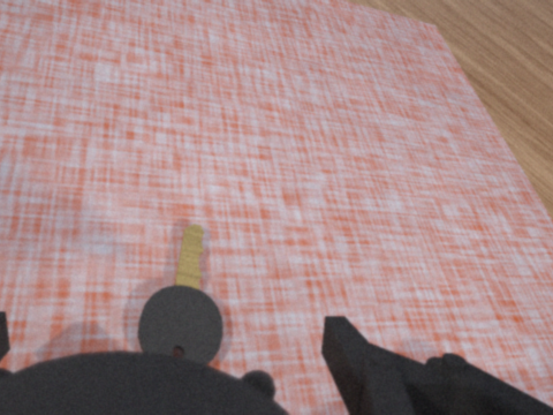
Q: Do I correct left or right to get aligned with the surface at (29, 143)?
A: left
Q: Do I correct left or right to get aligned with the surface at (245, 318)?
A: right
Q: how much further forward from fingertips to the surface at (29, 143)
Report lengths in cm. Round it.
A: Looks like 6 cm.
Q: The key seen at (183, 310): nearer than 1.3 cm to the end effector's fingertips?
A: no
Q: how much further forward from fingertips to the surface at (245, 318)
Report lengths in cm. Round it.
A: 3 cm more.
